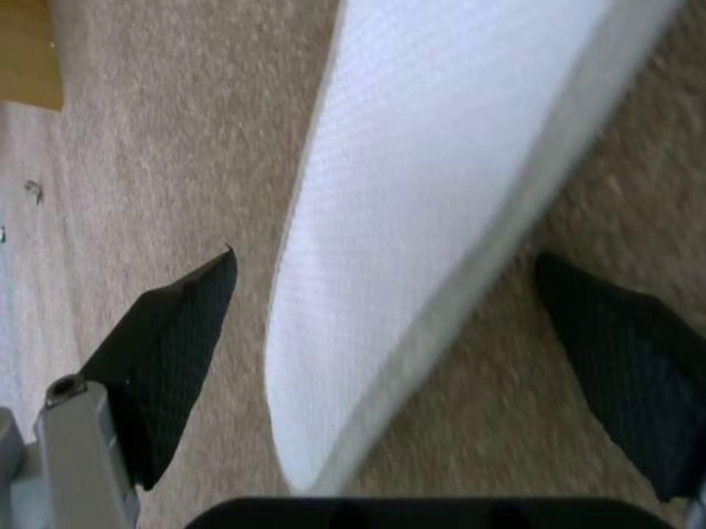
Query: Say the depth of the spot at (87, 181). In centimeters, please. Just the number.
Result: 40.5
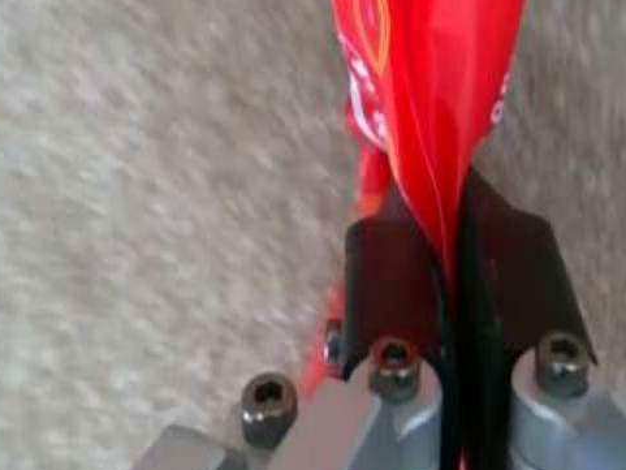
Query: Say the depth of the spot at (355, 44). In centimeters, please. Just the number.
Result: 11.4
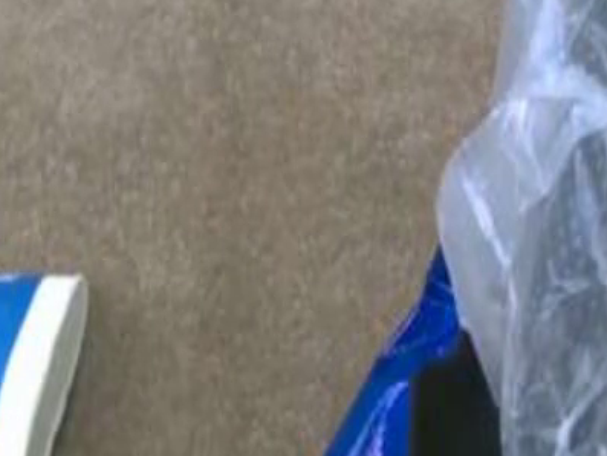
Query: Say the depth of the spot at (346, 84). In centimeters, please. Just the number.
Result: 51.9
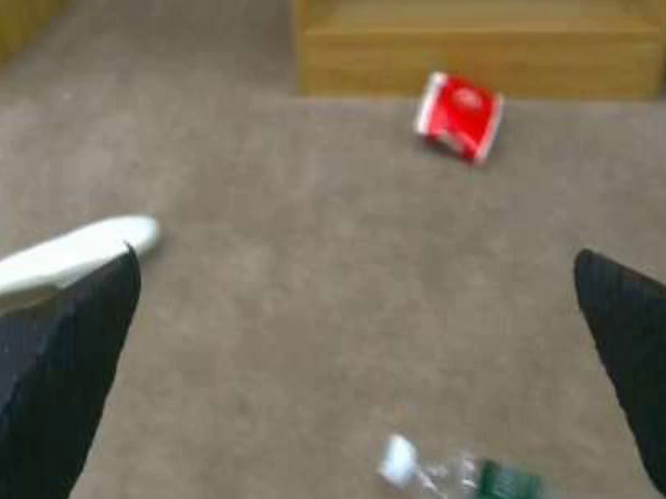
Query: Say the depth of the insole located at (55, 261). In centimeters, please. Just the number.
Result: 67.3
